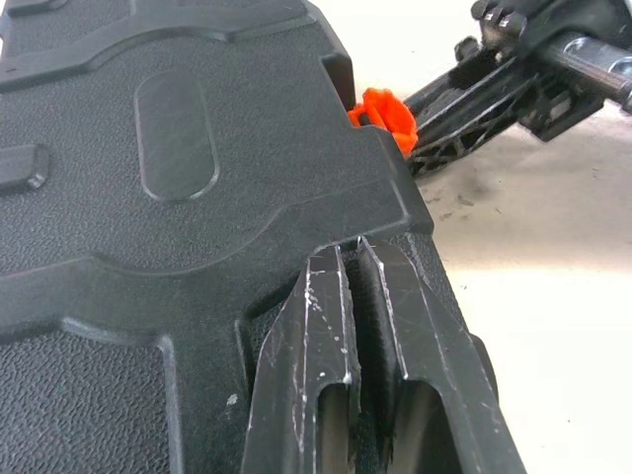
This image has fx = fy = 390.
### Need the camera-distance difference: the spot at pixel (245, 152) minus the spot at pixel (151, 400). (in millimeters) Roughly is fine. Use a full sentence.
With the spot at pixel (151, 400) set to zero depth, the spot at pixel (245, 152) sits at 42 mm.

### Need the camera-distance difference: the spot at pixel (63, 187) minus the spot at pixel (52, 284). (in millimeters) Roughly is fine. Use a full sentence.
With the spot at pixel (52, 284) set to zero depth, the spot at pixel (63, 187) sits at 21 mm.

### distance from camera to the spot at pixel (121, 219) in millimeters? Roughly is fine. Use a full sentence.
The estimated depth of the spot at pixel (121, 219) from the camera is 110 mm.

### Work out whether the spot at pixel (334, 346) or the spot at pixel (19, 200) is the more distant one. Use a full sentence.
Of the two, the spot at pixel (334, 346) and the spot at pixel (19, 200), the farther is the spot at pixel (19, 200).

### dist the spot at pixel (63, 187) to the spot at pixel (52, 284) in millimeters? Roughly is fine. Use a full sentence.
The spot at pixel (52, 284) lies at a distance from the spot at pixel (63, 187) of about 36 mm.

